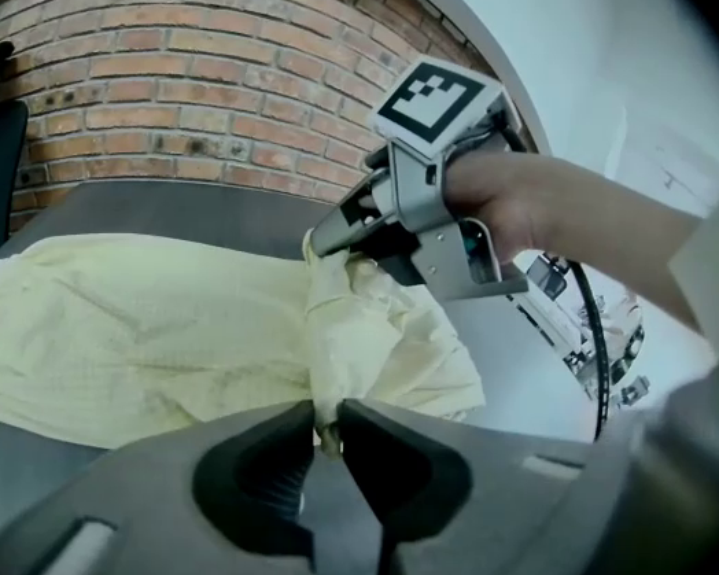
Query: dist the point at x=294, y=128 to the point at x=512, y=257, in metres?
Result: Roughly 0.543 m in a straight line.
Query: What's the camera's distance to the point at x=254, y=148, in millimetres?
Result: 414 mm.
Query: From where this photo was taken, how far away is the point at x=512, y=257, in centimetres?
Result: Approximately 12.4 cm.
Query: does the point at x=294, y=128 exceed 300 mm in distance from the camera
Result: Yep.
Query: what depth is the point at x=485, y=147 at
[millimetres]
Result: The depth is 111 mm.
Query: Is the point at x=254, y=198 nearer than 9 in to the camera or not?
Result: Nope.
